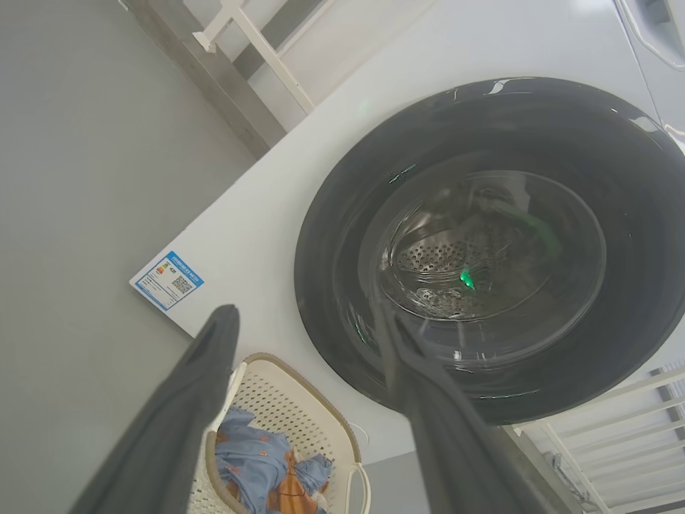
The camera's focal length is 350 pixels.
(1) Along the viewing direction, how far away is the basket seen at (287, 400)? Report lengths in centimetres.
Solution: 56.9cm
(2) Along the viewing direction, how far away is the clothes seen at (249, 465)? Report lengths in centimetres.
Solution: 47.0cm
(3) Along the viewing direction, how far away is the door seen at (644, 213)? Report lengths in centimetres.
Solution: 39.0cm
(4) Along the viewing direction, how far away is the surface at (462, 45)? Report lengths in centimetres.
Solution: 35.6cm
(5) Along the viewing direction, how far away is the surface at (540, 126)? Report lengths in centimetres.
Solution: 36.4cm
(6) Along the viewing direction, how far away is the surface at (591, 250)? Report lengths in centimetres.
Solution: 44.0cm
